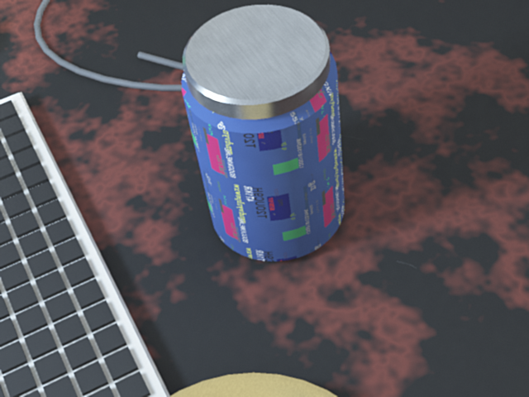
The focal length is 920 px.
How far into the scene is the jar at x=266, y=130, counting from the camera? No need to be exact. 20in.
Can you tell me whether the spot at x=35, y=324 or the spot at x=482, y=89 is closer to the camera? The spot at x=35, y=324.
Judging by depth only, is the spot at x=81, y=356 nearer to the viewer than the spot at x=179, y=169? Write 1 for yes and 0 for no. 1
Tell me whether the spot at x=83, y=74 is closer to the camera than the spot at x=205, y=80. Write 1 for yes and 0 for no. 0
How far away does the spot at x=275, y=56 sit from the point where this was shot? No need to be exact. 20in.
